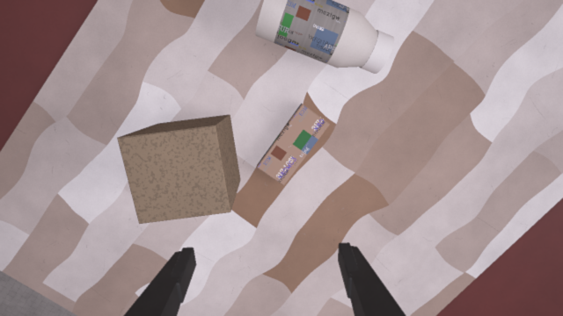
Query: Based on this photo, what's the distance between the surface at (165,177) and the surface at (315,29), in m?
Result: 0.145
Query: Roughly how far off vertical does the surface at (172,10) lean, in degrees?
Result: 90
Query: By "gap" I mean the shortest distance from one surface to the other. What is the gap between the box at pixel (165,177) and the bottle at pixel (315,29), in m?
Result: 0.067
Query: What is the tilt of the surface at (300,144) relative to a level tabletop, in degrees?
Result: 0
